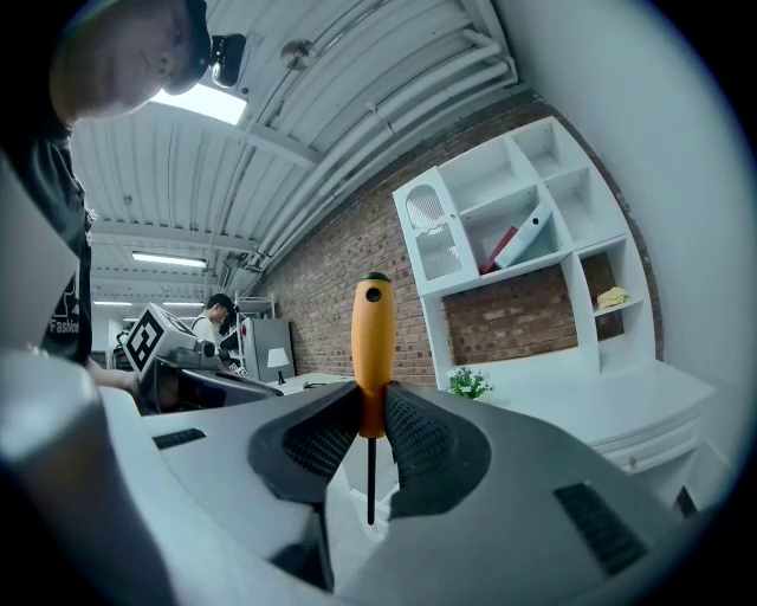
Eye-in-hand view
gripper aperture needed for the orange handle?
2.4cm

